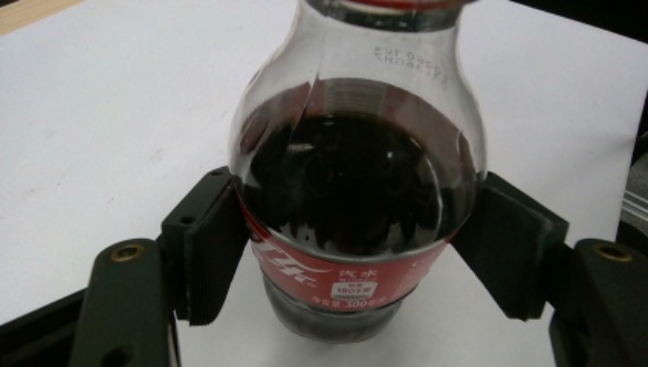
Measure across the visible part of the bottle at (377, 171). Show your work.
Real size ~ 6.4 cm
Opposite edges: (233, 171), (485, 171)
Apparent size = 485 - 233 = 252 px
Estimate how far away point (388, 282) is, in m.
0.084
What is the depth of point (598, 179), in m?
0.236
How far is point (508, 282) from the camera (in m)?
0.084
